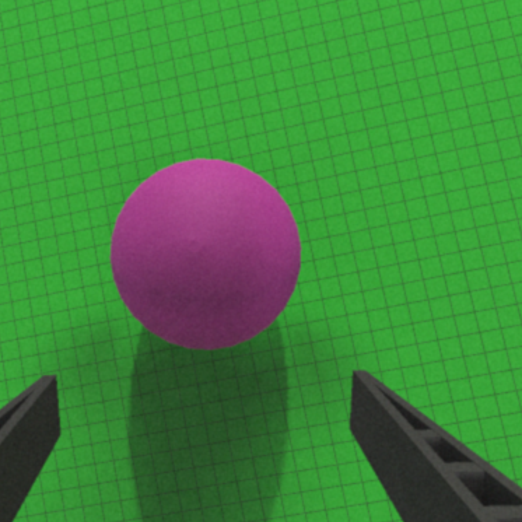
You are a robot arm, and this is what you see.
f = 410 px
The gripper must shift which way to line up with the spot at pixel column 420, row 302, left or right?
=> right
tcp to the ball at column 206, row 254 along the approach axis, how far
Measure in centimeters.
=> approximately 1.4 cm
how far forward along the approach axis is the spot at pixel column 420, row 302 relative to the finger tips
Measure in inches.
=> approximately 2.6 in
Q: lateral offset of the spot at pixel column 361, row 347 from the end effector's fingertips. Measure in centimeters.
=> right by 6.6 cm
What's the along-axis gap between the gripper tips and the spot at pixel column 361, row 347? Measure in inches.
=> approximately 2.5 in
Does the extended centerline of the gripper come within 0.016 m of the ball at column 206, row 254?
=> nope
